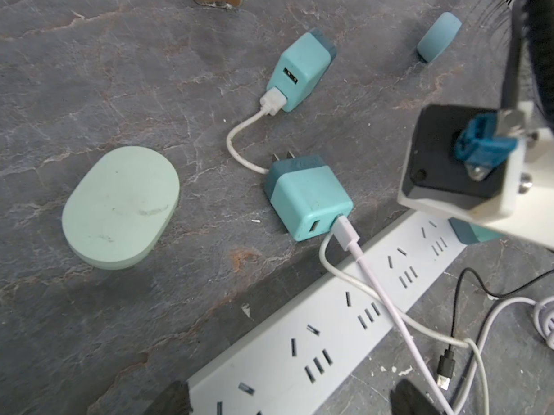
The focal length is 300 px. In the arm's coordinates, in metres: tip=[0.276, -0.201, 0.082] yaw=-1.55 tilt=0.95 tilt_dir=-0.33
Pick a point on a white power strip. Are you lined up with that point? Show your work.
White power strip: pixel (326, 332)
Spot straight below the gripper: (244, 379)
Offset right in the picture ~ 0.042 m
Offset up in the picture ~ 0.019 m
Picture right, in the arm's axes = (cos(yaw), sin(yaw)) = (cos(-1.55), sin(-1.55)) = (0.021, -1.000)
Picture up, in the arm's axes = (-sin(yaw), cos(yaw)) = (1.000, 0.021)
Move = offset right * picture right + offset up * picture up = 0.042 * (0.021, -1.000) + 0.019 * (1.000, 0.021) = (0.020, -0.042) m
Target = tip + move = (0.276, -0.201) + (0.020, -0.042) = (0.296, -0.243) m
Distance to move = sqrt(0.020**2 + (-0.042)**2) = 0.047 m
Lined up (within 0.02 m)? 0.047 >= 0.02, so no
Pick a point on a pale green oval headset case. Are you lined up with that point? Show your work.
Pale green oval headset case: pixel (121, 206)
Spot straight below the gripper: (244, 379)
Offset right in the picture ~ -0.062 m
Offset up in the picture ~ 0.069 m
Picture right, in the arm's axes = (cos(yaw), sin(yaw)) = (cos(-1.55), sin(-1.55)) = (0.021, -1.000)
Picture up, in the arm's axes = (-sin(yaw), cos(yaw)) = (1.000, 0.021)
Move = offset right * picture right + offset up * picture up = -0.062 * (0.021, -1.000) + 0.069 * (1.000, 0.021) = (0.068, 0.063) m
Target = tip + move = (0.276, -0.201) + (0.068, 0.063) = (0.344, -0.138) m
Distance to move = sqrt(0.068**2 + 0.063**2) = 0.093 m
Lined up (within 0.02 m)? 0.093 >= 0.02, so no
